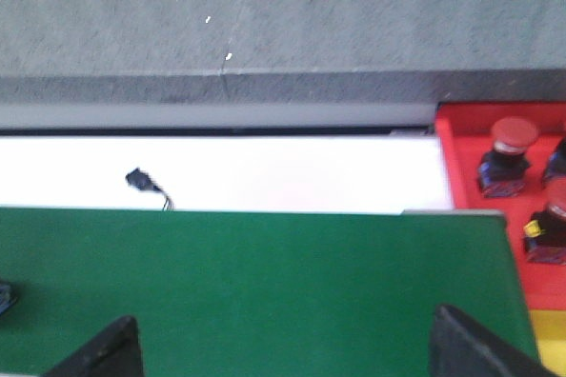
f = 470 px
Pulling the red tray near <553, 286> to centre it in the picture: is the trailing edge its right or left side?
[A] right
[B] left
[A] right
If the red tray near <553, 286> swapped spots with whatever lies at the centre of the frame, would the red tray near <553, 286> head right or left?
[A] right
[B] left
[B] left
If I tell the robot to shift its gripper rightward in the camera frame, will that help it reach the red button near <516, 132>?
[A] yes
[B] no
[A] yes
